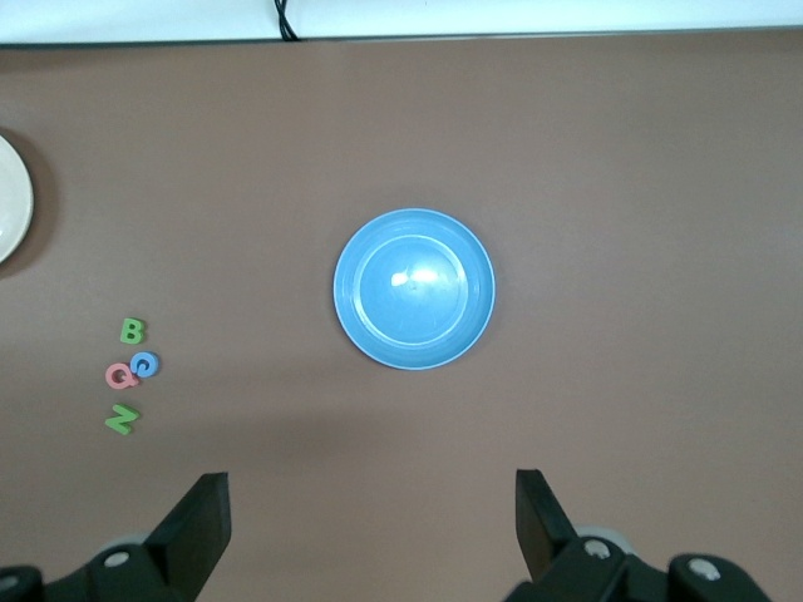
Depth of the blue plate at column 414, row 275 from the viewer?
0.614 m
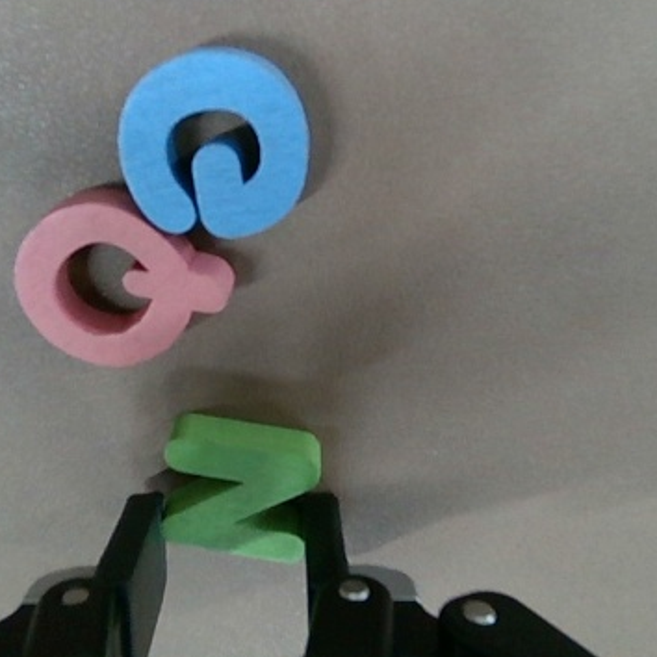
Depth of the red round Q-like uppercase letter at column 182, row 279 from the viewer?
0.128 m
